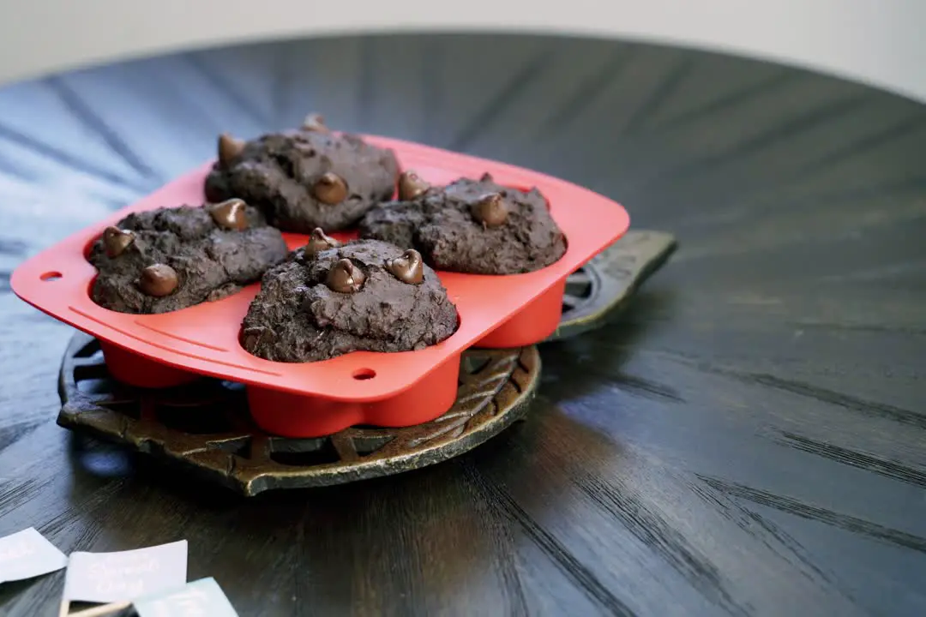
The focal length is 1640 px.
Q: From the image, estimate how long the red silicone muffin pan really is. In centimetres, please.
A: 20.3 centimetres
Q: What is the maximum extent of the cast iron trivet at (356, 450) in centimetres?
A: 21.2 centimetres
Q: Length of the chocolate muffin at (345, 304) in centimetres?
A: 6.5 centimetres
